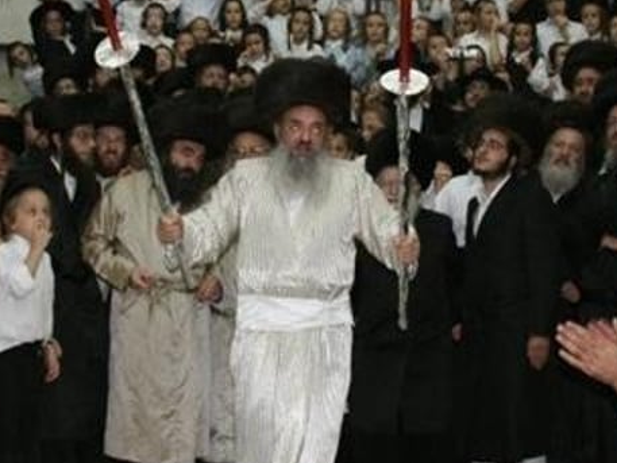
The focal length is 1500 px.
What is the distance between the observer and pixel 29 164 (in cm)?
810

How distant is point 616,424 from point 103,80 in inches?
192

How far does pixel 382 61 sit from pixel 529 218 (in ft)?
15.5

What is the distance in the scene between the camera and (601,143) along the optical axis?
8.52 metres

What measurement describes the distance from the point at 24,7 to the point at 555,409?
1241 centimetres

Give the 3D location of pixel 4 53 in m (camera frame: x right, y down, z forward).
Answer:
(-3.88, -2.28, 18.92)

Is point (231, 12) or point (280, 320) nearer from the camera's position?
point (280, 320)

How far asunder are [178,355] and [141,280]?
519 millimetres

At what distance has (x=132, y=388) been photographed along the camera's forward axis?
26.1ft

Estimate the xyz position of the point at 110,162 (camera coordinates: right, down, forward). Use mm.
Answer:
(-1136, -394, 8520)

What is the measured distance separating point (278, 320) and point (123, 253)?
4.83 ft

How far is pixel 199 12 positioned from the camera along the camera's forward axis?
44.8 ft

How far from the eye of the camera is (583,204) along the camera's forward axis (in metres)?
8.15

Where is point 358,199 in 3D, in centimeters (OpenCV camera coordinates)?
(23, -15, 700)

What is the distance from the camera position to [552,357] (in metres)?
8.09

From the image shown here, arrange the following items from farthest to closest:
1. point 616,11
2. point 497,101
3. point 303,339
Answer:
point 616,11 → point 497,101 → point 303,339

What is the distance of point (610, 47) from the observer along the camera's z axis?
1016 cm

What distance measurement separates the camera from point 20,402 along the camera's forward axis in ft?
23.1

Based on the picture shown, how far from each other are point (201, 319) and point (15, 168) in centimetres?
132

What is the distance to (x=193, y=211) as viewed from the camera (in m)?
7.07

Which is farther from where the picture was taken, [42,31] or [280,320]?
[42,31]

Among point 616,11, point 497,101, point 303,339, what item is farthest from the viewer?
point 616,11

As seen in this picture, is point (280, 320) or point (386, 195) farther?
point (386, 195)
